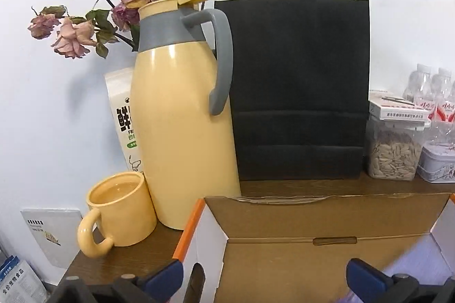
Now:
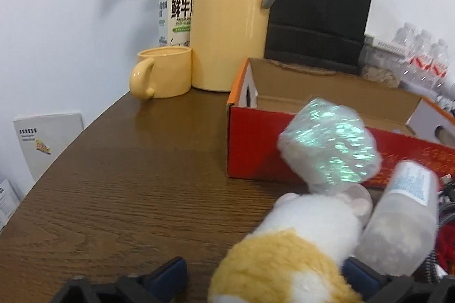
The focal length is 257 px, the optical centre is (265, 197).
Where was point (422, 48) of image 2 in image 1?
[442, 93]
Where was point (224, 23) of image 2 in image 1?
[167, 148]
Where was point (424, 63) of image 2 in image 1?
[447, 114]
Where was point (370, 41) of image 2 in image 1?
[377, 111]
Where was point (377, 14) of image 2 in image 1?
[381, 60]
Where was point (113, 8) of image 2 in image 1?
[81, 103]
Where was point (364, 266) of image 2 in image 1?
on the gripper
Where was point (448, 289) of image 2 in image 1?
on the gripper
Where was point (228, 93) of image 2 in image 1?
hidden
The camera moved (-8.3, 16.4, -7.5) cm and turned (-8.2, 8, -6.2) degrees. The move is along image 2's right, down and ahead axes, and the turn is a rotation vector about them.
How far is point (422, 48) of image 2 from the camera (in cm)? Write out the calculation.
Match in image 1: (442, 93)
Lens distortion: too large to triangulate
Depth ≈ 52.7 cm
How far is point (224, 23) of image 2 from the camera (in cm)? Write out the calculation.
Match in image 1: (167, 148)
Lens distortion: too large to triangulate
Depth ≈ 33.8 cm
